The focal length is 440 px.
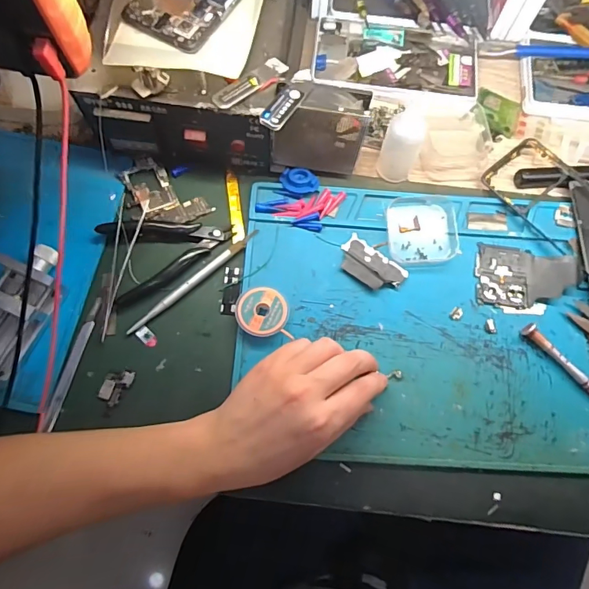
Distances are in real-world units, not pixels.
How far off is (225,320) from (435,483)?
218 mm

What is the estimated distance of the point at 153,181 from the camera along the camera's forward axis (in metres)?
0.419

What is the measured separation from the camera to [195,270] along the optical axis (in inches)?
15.51

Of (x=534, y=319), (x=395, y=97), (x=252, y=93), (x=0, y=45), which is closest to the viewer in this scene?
(x=0, y=45)

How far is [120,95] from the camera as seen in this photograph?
0.350 metres

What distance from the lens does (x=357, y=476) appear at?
1.151 feet

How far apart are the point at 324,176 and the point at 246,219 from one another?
0.299ft

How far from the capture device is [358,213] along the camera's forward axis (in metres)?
0.415

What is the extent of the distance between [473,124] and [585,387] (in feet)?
0.891

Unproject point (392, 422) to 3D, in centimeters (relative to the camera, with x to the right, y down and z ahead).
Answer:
(8.1, 10.6, 36.1)

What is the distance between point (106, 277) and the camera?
0.384 meters

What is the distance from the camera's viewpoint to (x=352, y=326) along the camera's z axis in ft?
1.261

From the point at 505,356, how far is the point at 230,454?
0.249 m

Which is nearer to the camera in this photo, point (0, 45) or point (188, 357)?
point (0, 45)

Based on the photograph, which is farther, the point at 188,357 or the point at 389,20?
the point at 389,20

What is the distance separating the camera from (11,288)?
14.48 inches

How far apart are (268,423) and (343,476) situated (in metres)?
0.092

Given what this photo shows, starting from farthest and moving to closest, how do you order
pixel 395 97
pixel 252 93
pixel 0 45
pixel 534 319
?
pixel 395 97
pixel 534 319
pixel 252 93
pixel 0 45

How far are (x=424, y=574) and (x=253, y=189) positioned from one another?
47.0cm

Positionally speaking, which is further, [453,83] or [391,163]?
[453,83]

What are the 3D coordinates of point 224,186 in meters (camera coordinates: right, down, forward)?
(-0.068, -0.105, 0.423)

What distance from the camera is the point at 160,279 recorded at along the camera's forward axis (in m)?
0.390

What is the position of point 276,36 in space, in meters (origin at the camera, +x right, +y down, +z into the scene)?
(-0.015, -0.222, 0.376)
